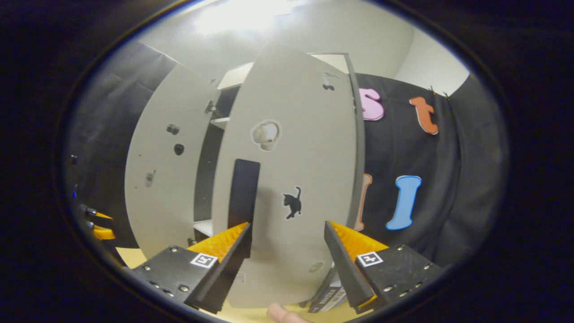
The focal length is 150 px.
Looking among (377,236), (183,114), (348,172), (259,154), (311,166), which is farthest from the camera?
(377,236)

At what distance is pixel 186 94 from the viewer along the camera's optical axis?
319 mm

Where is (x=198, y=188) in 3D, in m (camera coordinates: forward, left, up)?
(0.442, 0.324, -0.097)

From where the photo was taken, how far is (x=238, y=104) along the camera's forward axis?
0.19 metres

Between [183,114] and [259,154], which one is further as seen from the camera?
[183,114]

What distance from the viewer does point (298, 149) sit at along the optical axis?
0.23m

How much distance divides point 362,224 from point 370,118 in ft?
1.88

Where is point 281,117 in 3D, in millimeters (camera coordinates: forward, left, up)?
(219, 9, 87)

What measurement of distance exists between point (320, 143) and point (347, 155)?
7.0 centimetres

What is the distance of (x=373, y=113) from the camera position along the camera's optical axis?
0.58 m

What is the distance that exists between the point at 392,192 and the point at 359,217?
20.4 cm

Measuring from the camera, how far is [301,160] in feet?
0.75

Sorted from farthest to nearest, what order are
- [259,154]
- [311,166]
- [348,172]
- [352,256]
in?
[348,172] > [311,166] > [259,154] > [352,256]

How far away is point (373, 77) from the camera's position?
587mm

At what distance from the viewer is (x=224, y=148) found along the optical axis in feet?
0.60

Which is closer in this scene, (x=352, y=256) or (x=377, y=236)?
(x=352, y=256)

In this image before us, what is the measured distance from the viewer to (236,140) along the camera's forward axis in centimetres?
18.9

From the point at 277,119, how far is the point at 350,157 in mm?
169

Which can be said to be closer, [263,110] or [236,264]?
[236,264]

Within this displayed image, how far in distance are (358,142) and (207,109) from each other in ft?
1.63

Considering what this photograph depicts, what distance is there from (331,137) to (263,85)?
16.4 cm

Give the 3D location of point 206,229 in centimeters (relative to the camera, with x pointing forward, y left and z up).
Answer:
(40.3, 29.1, -26.0)

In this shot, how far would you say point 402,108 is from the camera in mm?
519
